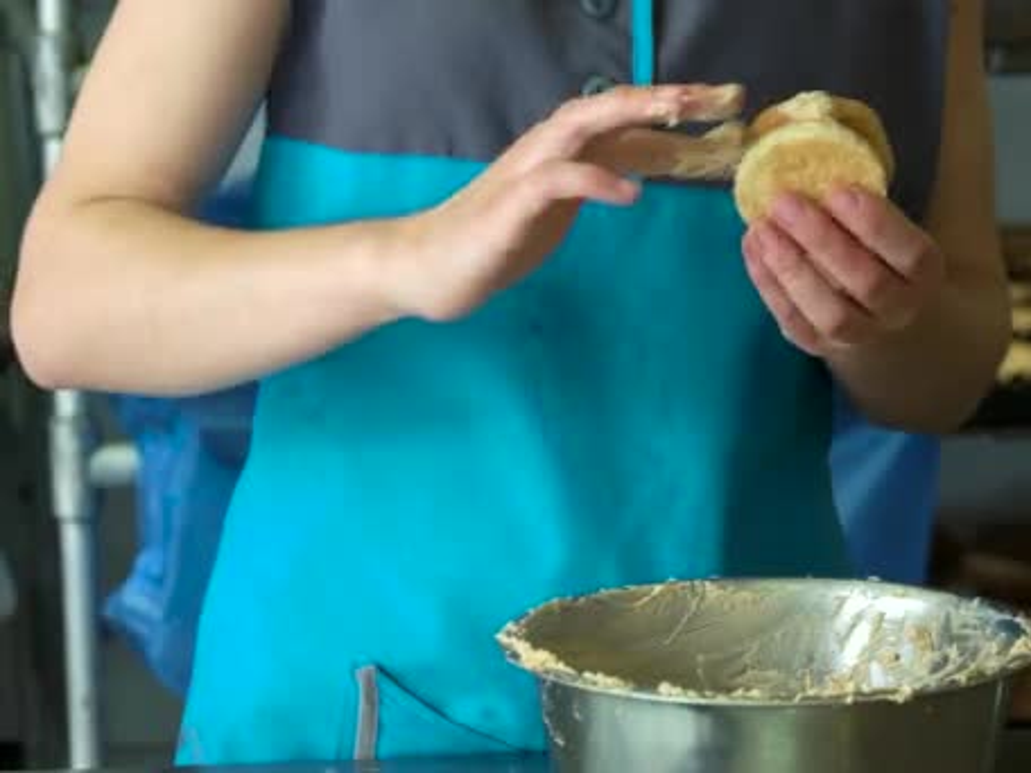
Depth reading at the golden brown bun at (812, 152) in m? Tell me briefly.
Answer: The z-distance from the camera to the golden brown bun at (812, 152) is 1.29 m.
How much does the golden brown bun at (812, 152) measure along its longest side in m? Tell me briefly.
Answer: The longest visible dimension of the golden brown bun at (812, 152) is 0.07 m.
